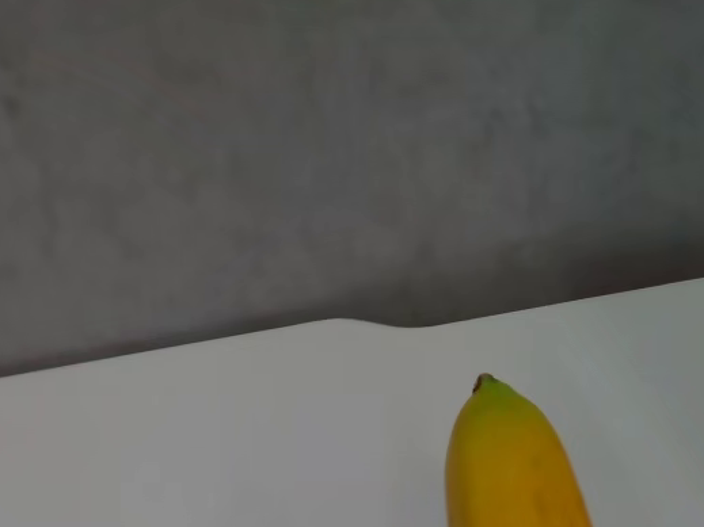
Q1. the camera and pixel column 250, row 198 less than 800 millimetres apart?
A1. Yes

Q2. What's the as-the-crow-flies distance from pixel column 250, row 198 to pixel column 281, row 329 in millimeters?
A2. Close to 89 millimetres.

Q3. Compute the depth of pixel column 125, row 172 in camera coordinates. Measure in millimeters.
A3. About 443 millimetres.

